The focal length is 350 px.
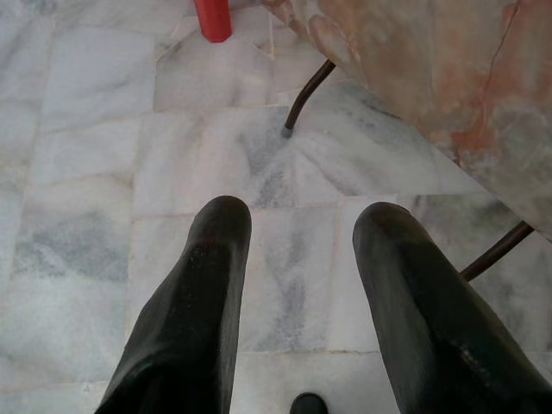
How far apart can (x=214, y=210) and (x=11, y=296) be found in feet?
2.750

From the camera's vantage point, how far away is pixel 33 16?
1.002 meters

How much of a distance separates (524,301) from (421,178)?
31.1 centimetres

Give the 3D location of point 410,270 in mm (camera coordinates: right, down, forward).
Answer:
(26, 13, 70)

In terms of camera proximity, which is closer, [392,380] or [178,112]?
[392,380]

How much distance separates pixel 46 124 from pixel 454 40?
917 mm

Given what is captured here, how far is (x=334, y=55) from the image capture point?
0.570m

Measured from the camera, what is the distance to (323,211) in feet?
2.454

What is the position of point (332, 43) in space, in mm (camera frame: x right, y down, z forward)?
(84, -258, 556)

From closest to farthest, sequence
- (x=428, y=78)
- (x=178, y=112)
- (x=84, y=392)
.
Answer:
(x=428, y=78) → (x=84, y=392) → (x=178, y=112)

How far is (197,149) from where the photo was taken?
0.821 m

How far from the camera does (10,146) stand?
0.854 m

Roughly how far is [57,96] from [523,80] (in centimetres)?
99.9

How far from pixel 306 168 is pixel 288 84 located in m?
0.241

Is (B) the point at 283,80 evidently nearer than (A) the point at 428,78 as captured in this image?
No

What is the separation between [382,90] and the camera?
20.92 inches

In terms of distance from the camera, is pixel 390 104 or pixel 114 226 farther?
pixel 114 226

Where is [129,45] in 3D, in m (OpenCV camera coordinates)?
(-0.408, -0.435, 0.946)

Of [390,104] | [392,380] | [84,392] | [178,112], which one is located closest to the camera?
[392,380]

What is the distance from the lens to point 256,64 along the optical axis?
0.904 metres

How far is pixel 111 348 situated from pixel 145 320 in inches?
28.37

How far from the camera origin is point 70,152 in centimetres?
83.9

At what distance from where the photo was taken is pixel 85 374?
65.1 cm
